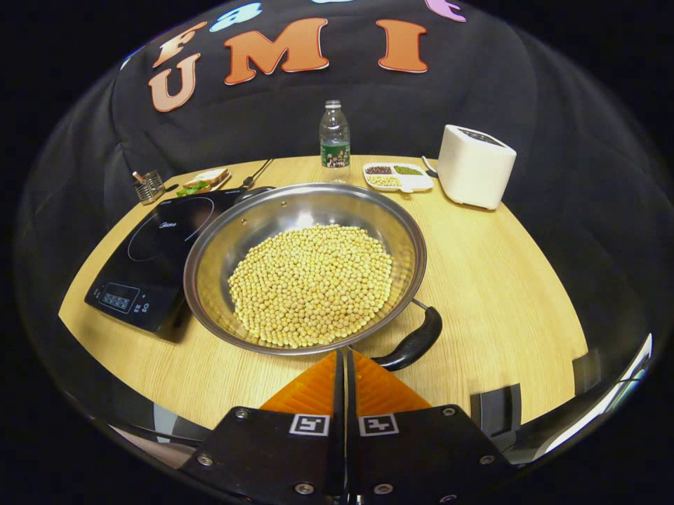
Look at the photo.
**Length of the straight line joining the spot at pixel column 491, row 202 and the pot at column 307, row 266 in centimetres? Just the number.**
39

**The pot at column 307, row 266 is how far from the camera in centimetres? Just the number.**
29

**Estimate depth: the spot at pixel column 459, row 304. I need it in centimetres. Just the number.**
24

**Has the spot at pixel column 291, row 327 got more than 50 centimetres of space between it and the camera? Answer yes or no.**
No

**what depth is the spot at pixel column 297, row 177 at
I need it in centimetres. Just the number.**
55

